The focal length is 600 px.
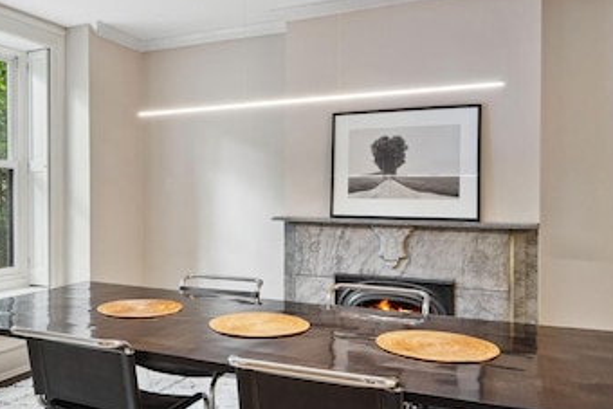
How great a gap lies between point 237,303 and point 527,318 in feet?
5.88

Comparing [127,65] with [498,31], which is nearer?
[498,31]

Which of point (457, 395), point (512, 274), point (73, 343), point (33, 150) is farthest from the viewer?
point (33, 150)

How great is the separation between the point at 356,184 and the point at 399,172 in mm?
285

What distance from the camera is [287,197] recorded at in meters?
4.19

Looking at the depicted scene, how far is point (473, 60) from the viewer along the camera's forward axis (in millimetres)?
3765

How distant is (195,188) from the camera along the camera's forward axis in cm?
476

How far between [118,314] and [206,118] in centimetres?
254

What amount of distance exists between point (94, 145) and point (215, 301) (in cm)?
215

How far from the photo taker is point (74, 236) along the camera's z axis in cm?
432

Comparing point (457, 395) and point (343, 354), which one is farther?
point (343, 354)

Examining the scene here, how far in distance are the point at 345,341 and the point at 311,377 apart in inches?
20.7

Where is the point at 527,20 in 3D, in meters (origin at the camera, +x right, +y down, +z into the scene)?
(1.23, -1.03, 3.67)

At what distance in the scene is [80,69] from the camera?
4353 mm

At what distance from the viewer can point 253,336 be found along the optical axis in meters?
2.15

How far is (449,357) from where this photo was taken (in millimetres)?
1914

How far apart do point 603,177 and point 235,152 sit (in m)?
2.46

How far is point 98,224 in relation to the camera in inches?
173

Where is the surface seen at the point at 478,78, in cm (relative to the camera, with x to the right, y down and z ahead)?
(100, -73, 376)

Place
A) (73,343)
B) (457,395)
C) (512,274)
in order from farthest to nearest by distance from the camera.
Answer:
1. (512,274)
2. (73,343)
3. (457,395)

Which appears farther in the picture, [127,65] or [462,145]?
[127,65]

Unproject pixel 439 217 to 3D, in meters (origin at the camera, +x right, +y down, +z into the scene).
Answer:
(0.79, 0.09, 3.77)

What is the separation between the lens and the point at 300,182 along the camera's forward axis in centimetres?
414
